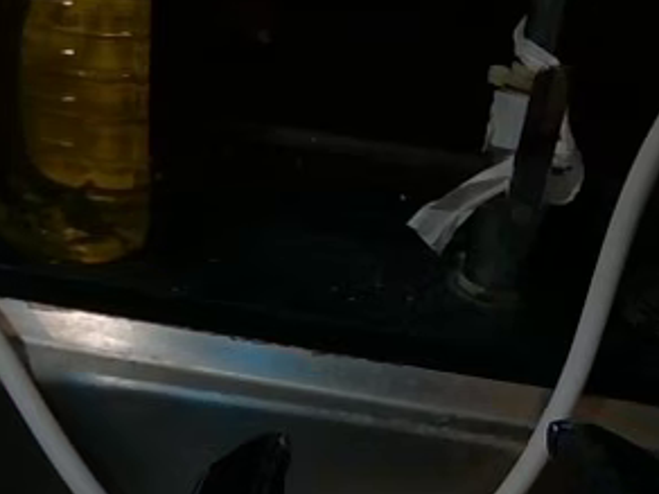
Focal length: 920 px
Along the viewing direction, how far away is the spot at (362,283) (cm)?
44.2 cm
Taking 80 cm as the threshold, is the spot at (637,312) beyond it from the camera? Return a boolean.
false
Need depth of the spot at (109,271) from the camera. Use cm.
42.7 cm
